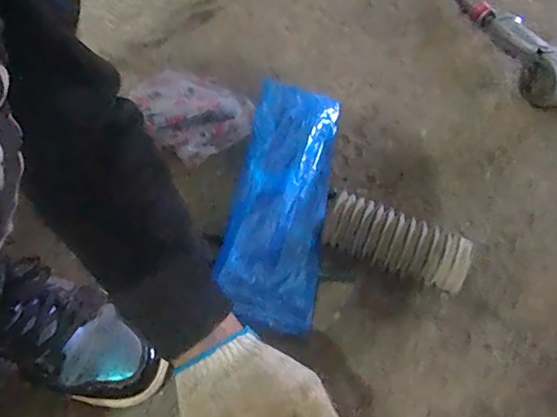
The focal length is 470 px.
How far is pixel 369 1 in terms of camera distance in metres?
0.827

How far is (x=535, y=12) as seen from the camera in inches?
29.86

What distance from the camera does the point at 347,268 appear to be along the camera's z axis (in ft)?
1.651

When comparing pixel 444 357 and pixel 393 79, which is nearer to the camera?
pixel 444 357

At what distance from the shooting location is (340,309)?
0.481 metres

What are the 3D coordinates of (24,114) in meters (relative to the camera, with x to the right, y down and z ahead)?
(-0.176, -0.065, 0.330)

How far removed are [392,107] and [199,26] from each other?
1.169 feet

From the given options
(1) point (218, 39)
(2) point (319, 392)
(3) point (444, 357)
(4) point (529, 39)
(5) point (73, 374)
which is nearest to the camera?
(2) point (319, 392)

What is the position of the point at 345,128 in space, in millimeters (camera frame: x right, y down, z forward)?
(91, -108, 642)

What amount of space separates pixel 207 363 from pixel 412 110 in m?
0.468

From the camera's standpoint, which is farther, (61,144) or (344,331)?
(344,331)

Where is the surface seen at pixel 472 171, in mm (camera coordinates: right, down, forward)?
(242, -46, 589)

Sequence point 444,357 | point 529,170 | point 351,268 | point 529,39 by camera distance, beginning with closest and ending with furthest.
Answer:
point 444,357 < point 351,268 < point 529,170 < point 529,39

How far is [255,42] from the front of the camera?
753mm

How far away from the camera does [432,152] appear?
1.995 ft

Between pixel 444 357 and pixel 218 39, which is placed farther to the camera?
pixel 218 39

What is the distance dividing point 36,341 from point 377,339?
307 mm

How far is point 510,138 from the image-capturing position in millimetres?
613

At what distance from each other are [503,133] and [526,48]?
0.147m

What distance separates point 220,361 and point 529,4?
2.527ft

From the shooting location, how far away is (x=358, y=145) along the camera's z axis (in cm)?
62.1

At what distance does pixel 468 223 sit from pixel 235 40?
464mm

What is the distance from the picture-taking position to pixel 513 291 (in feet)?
1.604
